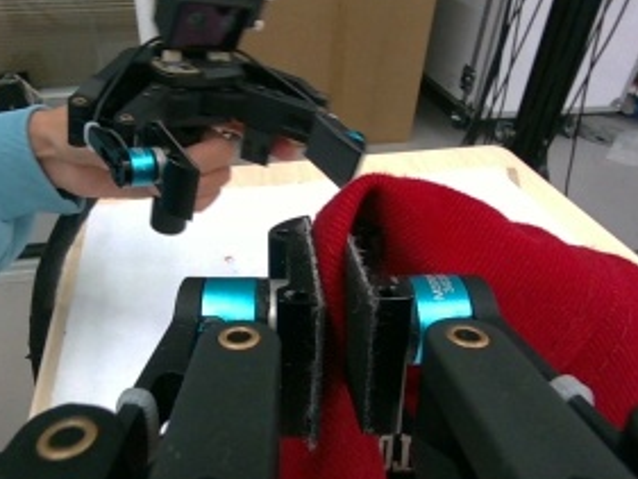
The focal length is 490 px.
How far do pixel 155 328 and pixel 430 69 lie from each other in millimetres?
2296

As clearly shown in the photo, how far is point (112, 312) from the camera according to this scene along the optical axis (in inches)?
16.31

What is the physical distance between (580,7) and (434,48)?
1.136 meters

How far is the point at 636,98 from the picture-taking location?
2.511 m

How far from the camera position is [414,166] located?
0.684 m

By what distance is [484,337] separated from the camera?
0.074m

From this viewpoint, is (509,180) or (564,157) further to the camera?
(564,157)

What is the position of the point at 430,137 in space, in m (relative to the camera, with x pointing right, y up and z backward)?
(0.470, 0.439, -2.175)

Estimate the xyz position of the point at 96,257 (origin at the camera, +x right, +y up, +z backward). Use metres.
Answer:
(-0.221, -0.018, -0.470)

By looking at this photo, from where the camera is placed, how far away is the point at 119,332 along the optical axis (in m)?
0.396

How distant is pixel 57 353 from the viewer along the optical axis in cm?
37.4

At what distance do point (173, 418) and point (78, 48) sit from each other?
240.3 cm

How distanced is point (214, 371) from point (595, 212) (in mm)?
2061

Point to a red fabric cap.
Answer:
(516, 309)

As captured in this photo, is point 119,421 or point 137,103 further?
point 137,103

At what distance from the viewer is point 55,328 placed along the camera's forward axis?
394mm

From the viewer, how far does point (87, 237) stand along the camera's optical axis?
49.5 cm

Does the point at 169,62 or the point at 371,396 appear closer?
the point at 371,396
